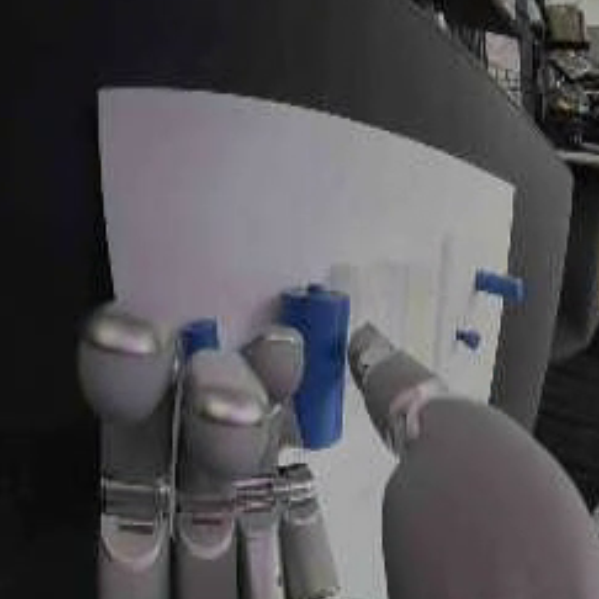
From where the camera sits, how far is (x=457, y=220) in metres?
0.252

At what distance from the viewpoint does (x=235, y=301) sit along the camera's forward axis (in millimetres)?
150

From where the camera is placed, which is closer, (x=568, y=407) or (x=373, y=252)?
(x=373, y=252)

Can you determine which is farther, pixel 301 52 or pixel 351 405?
pixel 351 405

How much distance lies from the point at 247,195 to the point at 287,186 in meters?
0.021

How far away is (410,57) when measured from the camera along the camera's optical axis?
0.205m

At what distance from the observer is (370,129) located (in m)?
0.188

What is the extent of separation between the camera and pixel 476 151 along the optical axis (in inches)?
10.66

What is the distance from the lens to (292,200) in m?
0.162

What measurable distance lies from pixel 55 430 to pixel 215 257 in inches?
3.52

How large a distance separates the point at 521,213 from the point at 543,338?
0.305 m

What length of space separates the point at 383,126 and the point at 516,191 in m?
0.246

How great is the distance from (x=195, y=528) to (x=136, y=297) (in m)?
0.077

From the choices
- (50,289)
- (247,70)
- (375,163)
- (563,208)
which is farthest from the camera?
(563,208)

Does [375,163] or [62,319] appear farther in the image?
[375,163]

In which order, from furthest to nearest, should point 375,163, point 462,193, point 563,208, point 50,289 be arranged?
point 563,208
point 462,193
point 375,163
point 50,289

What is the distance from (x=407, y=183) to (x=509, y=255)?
0.220 m

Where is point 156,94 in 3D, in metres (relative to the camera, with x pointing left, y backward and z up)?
(0.056, -0.121, 0.067)

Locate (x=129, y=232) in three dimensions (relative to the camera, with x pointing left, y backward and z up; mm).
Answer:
(65, -121, 23)

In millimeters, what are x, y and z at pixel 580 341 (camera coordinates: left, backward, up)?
(-1153, -1056, -65)

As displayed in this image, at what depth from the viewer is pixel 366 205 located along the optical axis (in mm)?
191

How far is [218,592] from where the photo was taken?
76 mm

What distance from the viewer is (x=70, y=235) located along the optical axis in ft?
0.368
